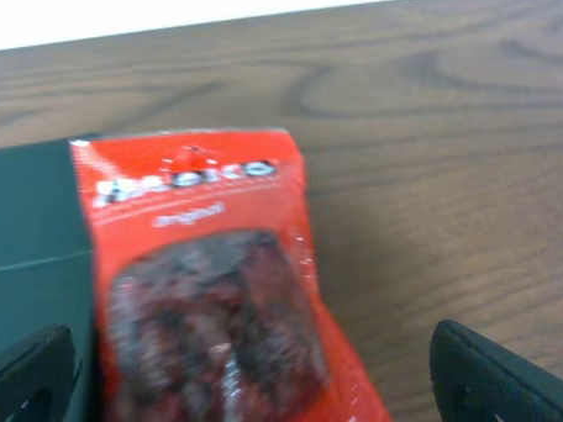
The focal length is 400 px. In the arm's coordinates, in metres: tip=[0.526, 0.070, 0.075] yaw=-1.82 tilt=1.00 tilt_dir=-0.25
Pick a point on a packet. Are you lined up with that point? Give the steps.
Packet: at (230, 358)
Going straight down, the gripper lands at: (247, 390)
Error right in the image ≈ -0.007 m
Error up in the image ≈ 0.012 m
Image right, in the arm's axes = (cos(yaw), sin(yaw)) = (cos(-1.82), sin(-1.82)) = (-0.247, -0.969)
Image up, in the arm's axes = (-sin(yaw), cos(yaw)) = (0.969, -0.247)
Move = error right × image right + error up × image up = -0.007 × (-0.247, -0.969) + 0.012 × (0.969, -0.247) = (0.013, 0.004) m
Goal = tip + move = (0.526, 0.070) + (0.013, 0.004) = (0.539, 0.074) m
Distance to move = √(0.013² + 0.004²) = 0.014 m
Lined up (within 0.02 m)? 0.014 < 0.02, so yes
